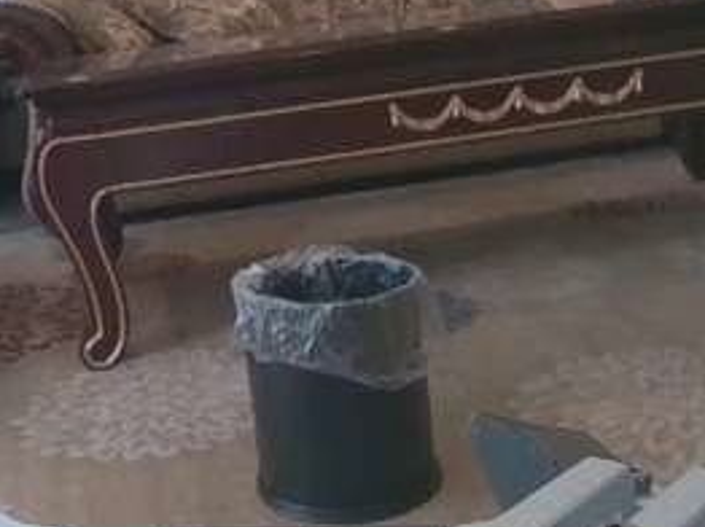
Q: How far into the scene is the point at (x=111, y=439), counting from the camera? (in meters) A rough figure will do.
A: ~1.52 m
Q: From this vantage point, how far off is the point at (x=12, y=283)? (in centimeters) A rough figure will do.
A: ~241 cm
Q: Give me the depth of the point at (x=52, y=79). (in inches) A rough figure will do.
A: ~66 in
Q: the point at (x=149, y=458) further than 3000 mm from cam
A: no
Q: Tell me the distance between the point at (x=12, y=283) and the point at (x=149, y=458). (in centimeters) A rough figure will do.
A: ~111 cm
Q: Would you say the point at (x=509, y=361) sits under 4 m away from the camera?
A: yes
